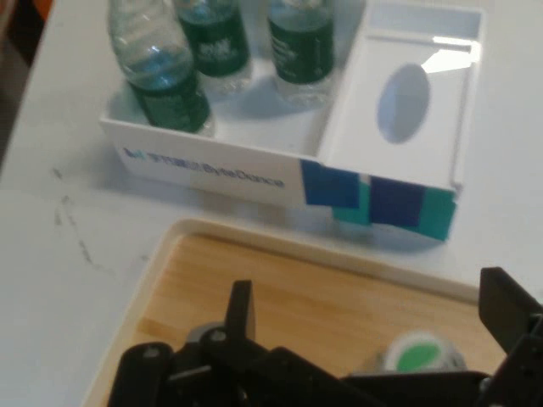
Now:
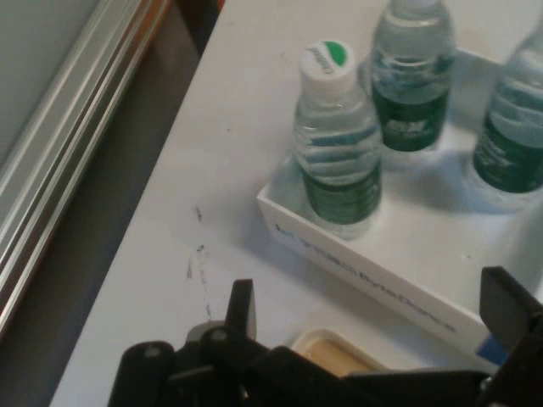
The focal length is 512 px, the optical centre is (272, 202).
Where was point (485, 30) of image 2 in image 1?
out of view
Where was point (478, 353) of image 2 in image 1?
[306, 201]
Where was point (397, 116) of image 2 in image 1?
[204, 39]
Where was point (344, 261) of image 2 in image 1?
[188, 158]
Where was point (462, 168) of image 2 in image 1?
[275, 87]
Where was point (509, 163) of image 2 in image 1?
[295, 54]
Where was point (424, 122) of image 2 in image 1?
[228, 41]
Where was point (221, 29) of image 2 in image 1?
[52, 31]
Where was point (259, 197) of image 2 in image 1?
[101, 119]
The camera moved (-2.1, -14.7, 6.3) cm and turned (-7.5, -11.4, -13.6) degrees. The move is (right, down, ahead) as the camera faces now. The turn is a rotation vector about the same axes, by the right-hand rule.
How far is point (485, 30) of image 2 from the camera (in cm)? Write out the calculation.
Match in image 1: out of view, so can't triangulate
Depth ≈ 52.7 cm
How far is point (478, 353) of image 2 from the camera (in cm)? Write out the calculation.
Match in image 1: (306, 201)
Lens distortion: small
Without the rotation = (306, 201) rotated by (7.5, 11.4, 13.6) degrees = (418, 154)
Shift in y = 154 − 353 = -199 px
Pixels from centre = 154 − 202 = -48 px
Depth = (focal length × move down − pixels from centre × move ahead) / shift = (512 × (-14.7) − (-48) × 6.3) / (-199) = (-7526.4 − (-302.4)) / (-199) = -7224 / (-199) = 36.3 cm
